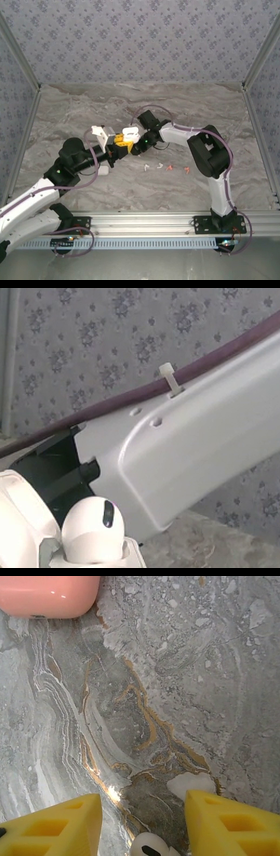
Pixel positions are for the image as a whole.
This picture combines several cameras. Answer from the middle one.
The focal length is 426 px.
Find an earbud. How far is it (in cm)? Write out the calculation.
Pixel: (92, 530)
Opposite edges: (61, 530), (123, 530)
Span in pixels = 123 - 61 = 62 px
Physical span ≈ 1.4 cm
Distance = focal length · physical span / span in pixels = 426 · 1.4 / 62 = 9.6 cm
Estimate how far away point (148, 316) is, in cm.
72.1
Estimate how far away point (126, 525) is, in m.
0.21
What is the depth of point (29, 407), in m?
0.91
